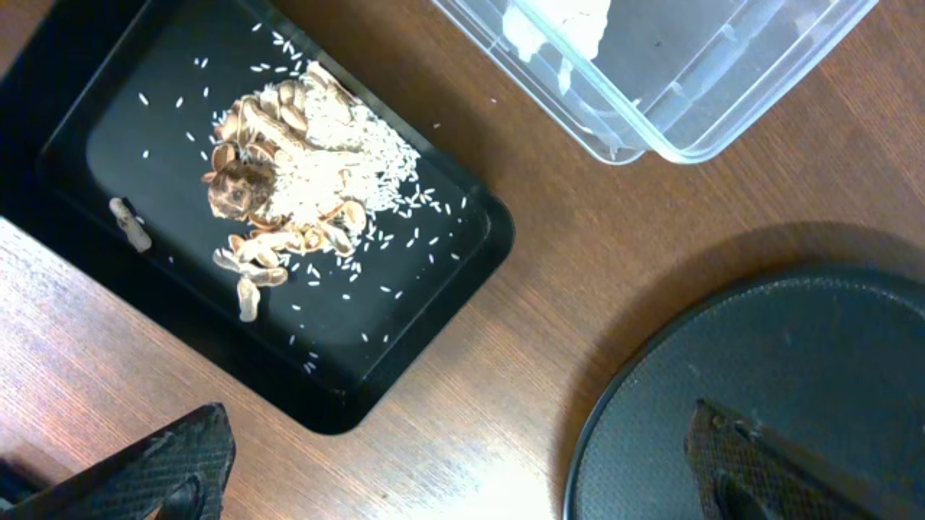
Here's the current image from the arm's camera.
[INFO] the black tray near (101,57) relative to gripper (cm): left 22 / up 6 / forward 23
